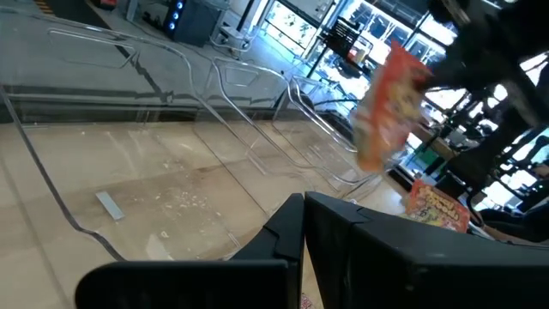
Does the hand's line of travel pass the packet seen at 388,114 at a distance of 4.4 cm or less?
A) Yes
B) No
B

